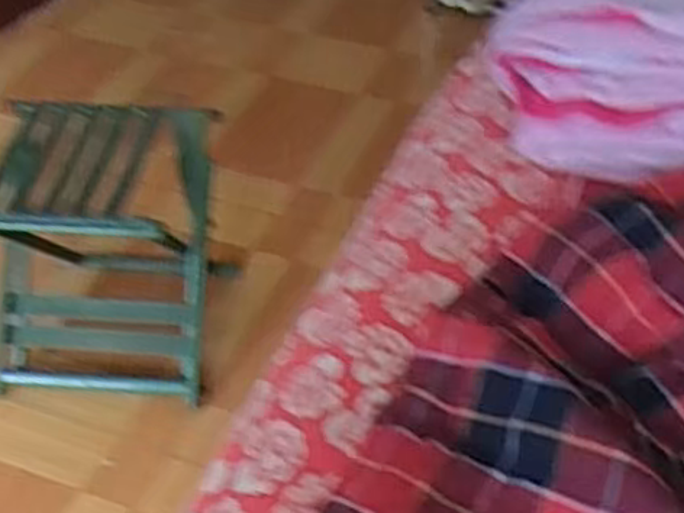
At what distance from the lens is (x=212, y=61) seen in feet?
6.921

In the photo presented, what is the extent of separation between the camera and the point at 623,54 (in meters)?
1.148

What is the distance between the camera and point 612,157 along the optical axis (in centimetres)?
119.3

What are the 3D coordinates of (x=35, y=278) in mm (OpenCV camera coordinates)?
(-505, 37, 1566)

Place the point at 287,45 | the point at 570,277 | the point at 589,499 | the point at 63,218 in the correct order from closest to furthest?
the point at 589,499, the point at 570,277, the point at 63,218, the point at 287,45

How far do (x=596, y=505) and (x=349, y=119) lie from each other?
1.328 meters

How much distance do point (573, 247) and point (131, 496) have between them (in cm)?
78.2

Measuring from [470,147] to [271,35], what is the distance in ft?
3.389

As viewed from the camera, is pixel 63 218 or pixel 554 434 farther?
pixel 63 218

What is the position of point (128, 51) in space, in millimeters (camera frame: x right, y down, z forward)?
(-477, -458, 2126)

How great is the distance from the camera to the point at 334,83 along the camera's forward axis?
2081mm

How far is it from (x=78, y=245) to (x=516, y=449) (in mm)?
1106

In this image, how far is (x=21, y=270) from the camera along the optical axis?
5.071 ft

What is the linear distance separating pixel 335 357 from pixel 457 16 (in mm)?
1475

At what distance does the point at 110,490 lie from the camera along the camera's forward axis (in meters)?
1.419

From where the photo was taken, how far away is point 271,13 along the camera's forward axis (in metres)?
2.258

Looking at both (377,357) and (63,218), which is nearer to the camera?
(377,357)

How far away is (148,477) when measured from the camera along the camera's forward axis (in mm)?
1429

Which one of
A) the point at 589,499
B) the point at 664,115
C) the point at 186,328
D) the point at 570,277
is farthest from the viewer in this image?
the point at 186,328

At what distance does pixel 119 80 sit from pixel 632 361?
1399 mm

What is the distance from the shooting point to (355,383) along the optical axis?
0.997m

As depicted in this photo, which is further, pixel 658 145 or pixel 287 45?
pixel 287 45

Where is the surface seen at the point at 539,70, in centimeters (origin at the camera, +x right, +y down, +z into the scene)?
(24.6, -23.2, 119.5)
